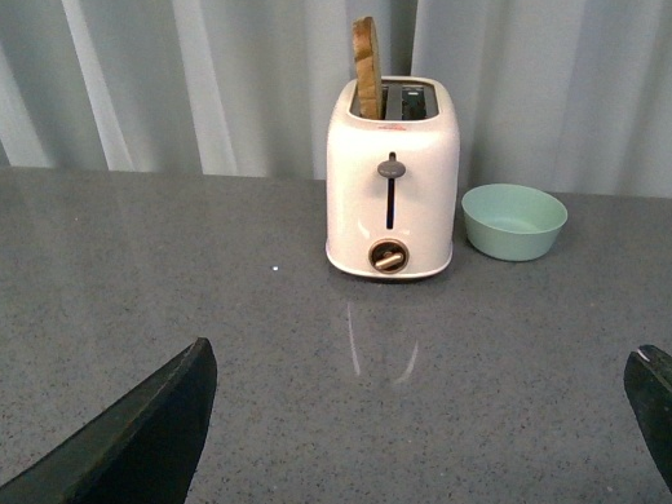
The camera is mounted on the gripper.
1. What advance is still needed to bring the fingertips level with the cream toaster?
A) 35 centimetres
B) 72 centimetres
A) 35 centimetres
